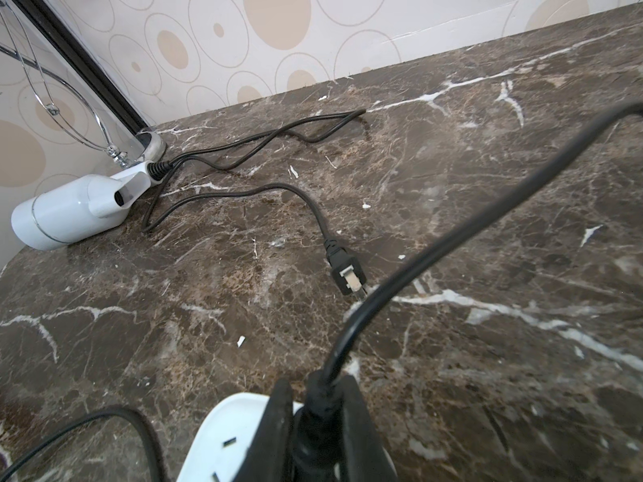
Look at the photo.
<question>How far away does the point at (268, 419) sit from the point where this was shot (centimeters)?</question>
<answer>Around 6.8 centimeters.</answer>
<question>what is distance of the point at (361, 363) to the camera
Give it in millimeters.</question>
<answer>The depth is 156 millimeters.</answer>
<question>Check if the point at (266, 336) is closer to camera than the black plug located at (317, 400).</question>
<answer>no</answer>
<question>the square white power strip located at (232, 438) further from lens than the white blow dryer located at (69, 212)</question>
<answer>no</answer>
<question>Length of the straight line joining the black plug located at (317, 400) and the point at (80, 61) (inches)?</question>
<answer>Around 29.6 inches, point to point.</answer>
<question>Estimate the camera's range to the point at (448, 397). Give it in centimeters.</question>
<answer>13.3 centimeters, roughly.</answer>
